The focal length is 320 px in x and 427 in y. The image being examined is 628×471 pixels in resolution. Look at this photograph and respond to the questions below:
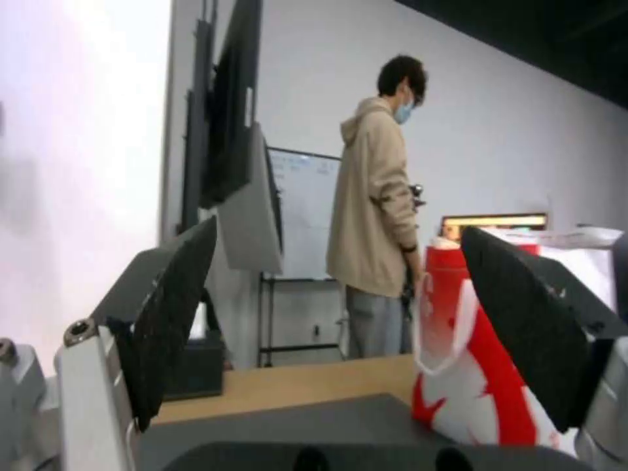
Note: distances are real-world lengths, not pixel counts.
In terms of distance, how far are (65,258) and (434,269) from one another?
2.838 feet

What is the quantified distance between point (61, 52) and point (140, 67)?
17.2 centimetres

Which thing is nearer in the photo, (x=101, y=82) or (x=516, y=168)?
(x=101, y=82)

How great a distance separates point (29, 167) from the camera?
762 millimetres

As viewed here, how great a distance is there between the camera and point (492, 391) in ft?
1.694

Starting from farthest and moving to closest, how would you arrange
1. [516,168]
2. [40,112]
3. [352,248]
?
[516,168] → [352,248] → [40,112]

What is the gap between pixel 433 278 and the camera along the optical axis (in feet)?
1.879

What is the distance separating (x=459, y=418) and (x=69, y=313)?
906 millimetres

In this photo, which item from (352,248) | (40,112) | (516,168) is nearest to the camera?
(40,112)

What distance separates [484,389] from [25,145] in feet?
3.482

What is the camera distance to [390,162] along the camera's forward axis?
145.2 centimetres

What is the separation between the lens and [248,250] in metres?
2.155

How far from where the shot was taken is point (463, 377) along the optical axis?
551mm

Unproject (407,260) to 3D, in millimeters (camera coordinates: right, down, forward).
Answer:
(476, 90, 1615)

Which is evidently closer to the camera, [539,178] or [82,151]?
[82,151]

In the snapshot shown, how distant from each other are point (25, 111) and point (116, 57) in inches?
8.84

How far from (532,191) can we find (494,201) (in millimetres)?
722

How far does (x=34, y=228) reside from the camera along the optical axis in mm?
765

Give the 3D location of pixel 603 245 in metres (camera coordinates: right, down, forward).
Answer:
(0.526, 0.013, 0.572)

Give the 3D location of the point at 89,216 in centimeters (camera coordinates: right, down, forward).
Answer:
(-57.3, -3.7, 81.1)

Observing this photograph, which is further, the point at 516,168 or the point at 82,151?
the point at 516,168

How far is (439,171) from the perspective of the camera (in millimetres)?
3940

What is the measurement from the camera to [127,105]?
0.837m
